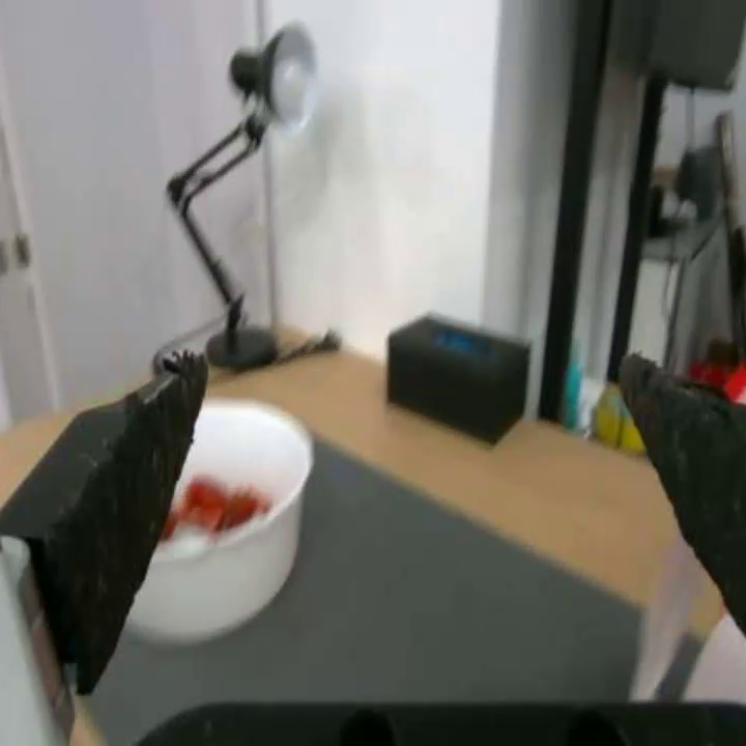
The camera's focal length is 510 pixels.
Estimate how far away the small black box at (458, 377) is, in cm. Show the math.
Actual size ≈ 22.4 cm
Opposite edges: (388, 356), (525, 398)
Size in pixels = √((525 - 388)² + (398 - 356)²) = 143 px
Distance from the camera = focal length · actual size / size in pixels = 510 · 22.4 / 143 = 79.9 cm
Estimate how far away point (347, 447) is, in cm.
75.2
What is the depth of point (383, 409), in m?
0.850
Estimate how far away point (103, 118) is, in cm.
105.7
